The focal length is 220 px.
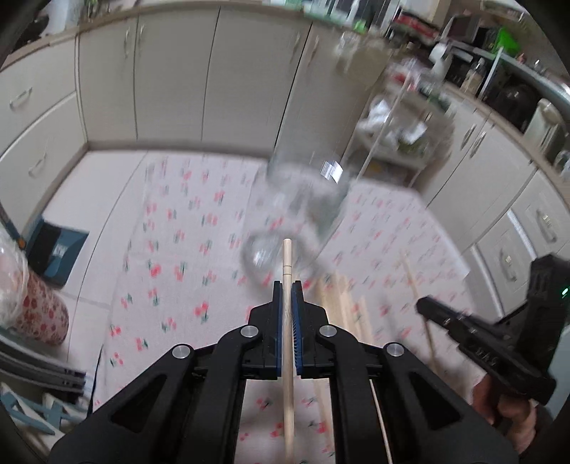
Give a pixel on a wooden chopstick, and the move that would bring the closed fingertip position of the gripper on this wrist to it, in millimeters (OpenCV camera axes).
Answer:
[288, 260], offset (3, -17, 11)

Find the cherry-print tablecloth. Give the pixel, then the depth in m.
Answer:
[185,227], 0.238 m

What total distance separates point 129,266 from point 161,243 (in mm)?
46

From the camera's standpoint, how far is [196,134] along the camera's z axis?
3.165ft

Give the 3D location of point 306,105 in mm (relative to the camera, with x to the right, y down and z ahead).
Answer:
(102, -581, 885)

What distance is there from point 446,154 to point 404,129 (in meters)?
0.314

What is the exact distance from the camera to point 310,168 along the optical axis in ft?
0.537

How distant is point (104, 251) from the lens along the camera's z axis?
0.592 metres

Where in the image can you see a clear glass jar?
[302,211]

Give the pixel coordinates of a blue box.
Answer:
[56,250]

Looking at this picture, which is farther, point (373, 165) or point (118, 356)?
point (373, 165)

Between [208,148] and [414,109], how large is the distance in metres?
0.998

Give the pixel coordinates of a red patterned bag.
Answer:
(32,306)

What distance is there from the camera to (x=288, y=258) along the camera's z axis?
0.468ft

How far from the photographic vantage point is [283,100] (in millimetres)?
866

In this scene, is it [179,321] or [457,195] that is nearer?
[179,321]

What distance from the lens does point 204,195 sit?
278 millimetres

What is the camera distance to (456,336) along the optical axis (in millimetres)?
120

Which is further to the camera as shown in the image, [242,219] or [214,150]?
[214,150]

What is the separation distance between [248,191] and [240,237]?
3.23 inches

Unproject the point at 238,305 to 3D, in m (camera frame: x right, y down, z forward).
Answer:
(-0.044, 0.070, 0.202)

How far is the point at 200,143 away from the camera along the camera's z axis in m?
1.010
